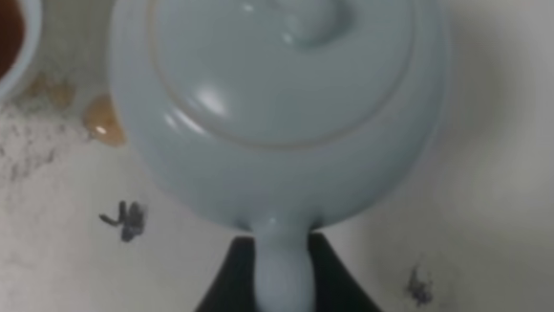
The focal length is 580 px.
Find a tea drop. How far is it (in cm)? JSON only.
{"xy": [103, 121], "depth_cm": 20.2}
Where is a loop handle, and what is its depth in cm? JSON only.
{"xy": [285, 286], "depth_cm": 9.2}
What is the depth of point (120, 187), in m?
0.198
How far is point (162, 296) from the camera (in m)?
0.191
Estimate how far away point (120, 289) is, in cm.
19.1
